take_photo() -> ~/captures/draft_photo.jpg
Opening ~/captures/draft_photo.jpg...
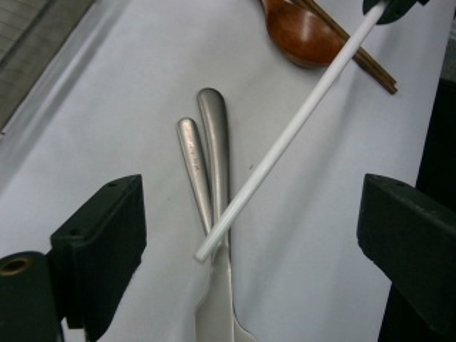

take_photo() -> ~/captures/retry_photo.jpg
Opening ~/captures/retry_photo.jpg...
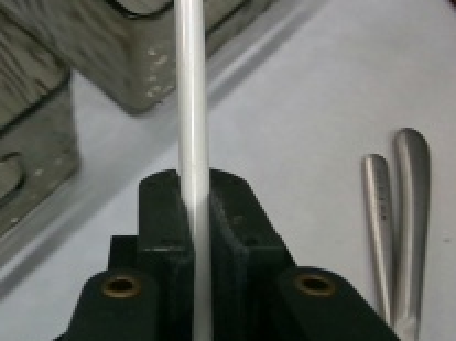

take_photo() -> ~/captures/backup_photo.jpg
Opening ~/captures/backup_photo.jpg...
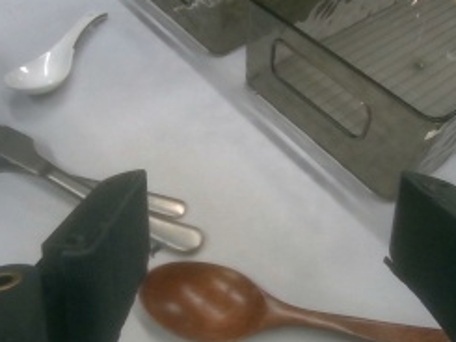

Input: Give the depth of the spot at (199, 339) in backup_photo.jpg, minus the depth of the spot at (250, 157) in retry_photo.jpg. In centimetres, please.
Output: -6.1cm.
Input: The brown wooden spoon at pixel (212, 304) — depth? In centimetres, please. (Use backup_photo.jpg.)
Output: 19.9cm.
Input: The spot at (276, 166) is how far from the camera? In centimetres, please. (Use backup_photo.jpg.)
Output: 27.5cm.
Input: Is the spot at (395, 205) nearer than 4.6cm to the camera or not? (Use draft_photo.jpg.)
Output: No.
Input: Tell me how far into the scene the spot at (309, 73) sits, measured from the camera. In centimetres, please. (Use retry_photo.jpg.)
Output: 28.9cm.
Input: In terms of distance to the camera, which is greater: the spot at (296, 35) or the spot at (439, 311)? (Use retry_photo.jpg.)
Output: The spot at (296, 35).
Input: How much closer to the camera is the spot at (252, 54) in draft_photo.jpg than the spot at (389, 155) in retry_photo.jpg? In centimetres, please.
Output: 4.7cm.
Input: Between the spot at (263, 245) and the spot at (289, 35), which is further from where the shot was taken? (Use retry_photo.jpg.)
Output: The spot at (289, 35).
